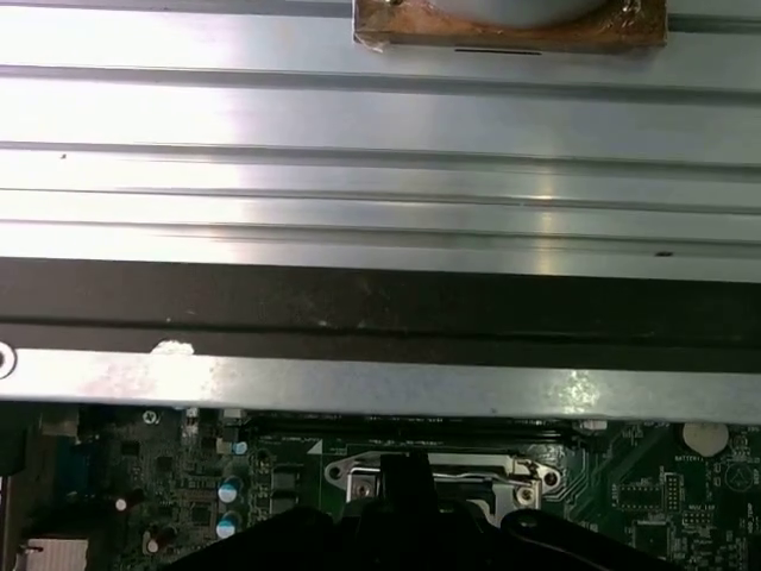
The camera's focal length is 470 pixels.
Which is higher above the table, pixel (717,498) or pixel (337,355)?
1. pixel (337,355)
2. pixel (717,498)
1
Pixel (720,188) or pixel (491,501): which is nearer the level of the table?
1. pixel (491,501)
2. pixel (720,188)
2
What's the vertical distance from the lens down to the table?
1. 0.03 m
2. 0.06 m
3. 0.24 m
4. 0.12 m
3
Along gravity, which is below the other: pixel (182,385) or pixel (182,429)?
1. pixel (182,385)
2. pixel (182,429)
2
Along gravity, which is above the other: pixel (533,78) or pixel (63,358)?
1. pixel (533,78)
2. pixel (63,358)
2
